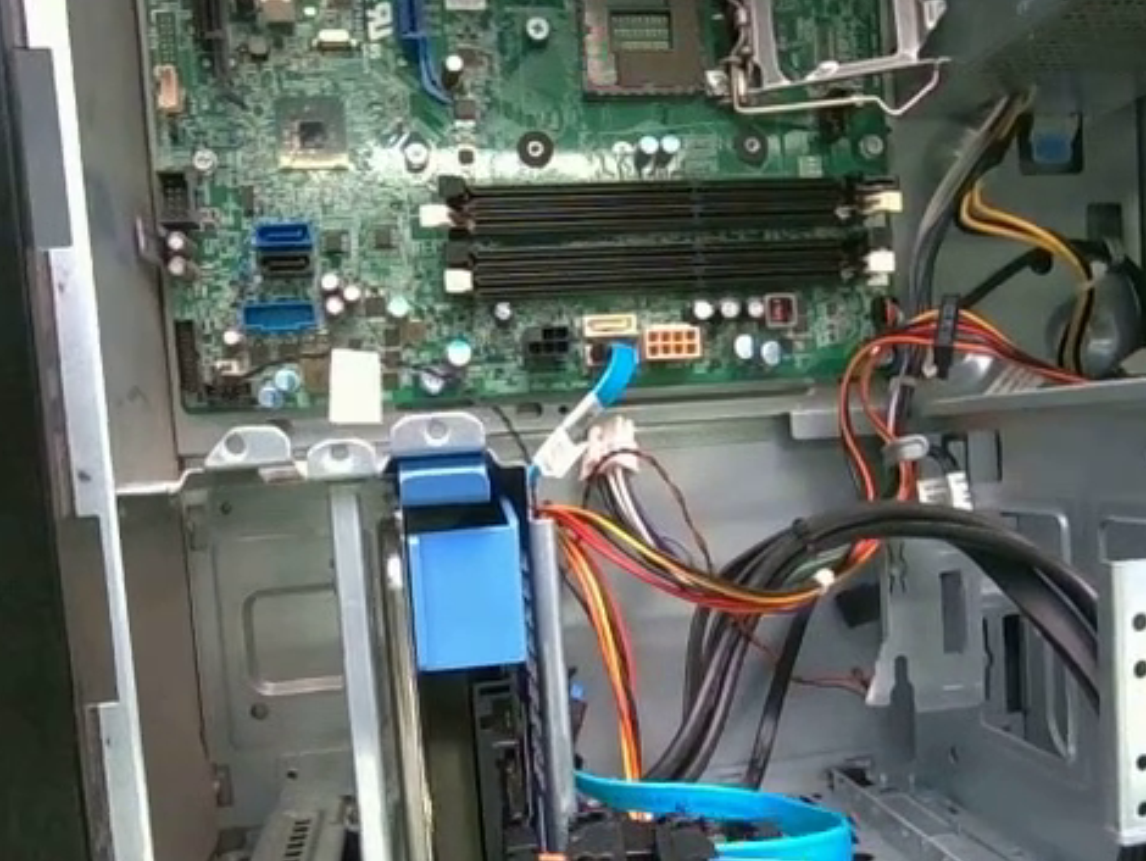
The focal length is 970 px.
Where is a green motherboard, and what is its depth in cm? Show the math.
Pixel: (452, 152)
Endpoints: (154, 163), (886, 163)
Size in the image = 886 - 154 = 732 px
Physical size: about 24.8 cm
Depth = focal length * physical size / size in the image = 970 * 24.8 / 732 = 32.9 cm
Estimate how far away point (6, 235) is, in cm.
15.4
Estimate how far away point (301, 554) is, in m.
0.33
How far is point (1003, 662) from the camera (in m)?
0.37
